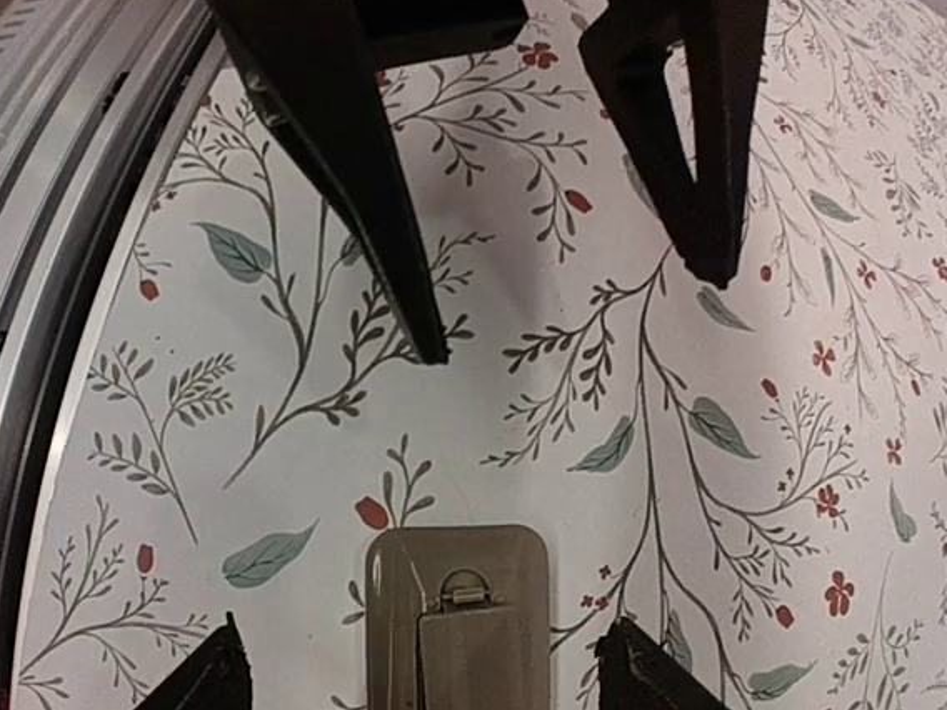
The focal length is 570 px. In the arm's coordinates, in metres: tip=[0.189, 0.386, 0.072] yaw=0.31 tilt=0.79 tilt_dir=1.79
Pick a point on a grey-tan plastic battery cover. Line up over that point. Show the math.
Grey-tan plastic battery cover: at (455, 594)
Spot straight below the gripper: (409, 628)
Offset right in the image ≈ 0.011 m
Offset up in the image ≈ 0.008 m
Image right, in the arm's axes = (cos(yaw), sin(yaw)) = (cos(0.31), sin(0.31)) = (0.952, 0.305)
Image up, in the arm's axes = (-sin(yaw), cos(yaw)) = (-0.305, 0.952)
Move = offset right × image right + offset up × image up = 0.011 × (0.952, 0.305) + 0.008 × (-0.305, 0.952) = (0.008, 0.011) m
Target = tip + move = (0.189, 0.386) + (0.008, 0.011) = (0.197, 0.397) m
Length of the move = √(0.008² + 0.011²) = 0.014 m
Lined up already (within 0.02 m)? 0.014 < 0.02, so yes
